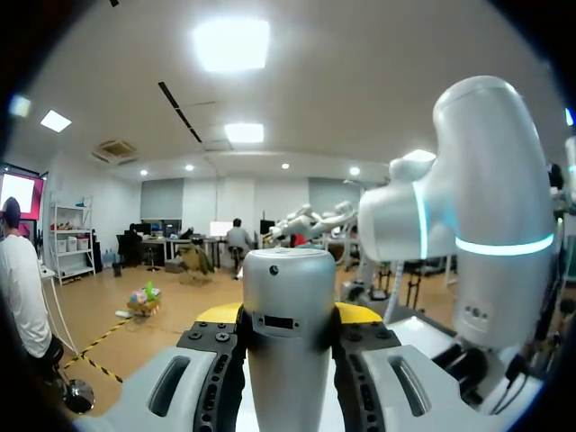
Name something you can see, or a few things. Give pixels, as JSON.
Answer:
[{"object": "silver-grey cylindrical inspection probe", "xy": [289, 298]}]

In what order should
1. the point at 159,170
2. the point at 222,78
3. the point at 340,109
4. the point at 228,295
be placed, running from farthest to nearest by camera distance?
the point at 159,170, the point at 228,295, the point at 340,109, the point at 222,78

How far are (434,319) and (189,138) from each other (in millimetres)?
4485

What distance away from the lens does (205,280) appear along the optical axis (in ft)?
11.143

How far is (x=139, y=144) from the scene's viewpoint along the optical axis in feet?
8.059

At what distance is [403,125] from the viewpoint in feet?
7.677

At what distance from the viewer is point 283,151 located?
3.707 meters

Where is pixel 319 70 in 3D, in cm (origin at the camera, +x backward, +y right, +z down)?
(-147.5, 26.9, -155.5)

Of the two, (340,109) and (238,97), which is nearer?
(238,97)

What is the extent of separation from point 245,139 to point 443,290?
432.7 cm

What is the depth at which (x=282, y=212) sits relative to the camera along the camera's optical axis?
4.800 metres

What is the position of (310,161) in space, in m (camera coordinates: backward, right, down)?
(-4.101, 0.409, -1.372)

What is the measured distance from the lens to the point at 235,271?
420.8 centimetres

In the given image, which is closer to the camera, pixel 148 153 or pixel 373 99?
pixel 373 99

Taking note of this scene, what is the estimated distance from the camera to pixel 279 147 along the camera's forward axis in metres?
3.516

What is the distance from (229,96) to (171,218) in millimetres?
3851

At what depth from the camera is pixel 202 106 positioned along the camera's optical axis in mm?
1951

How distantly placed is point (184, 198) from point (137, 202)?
5.513 ft
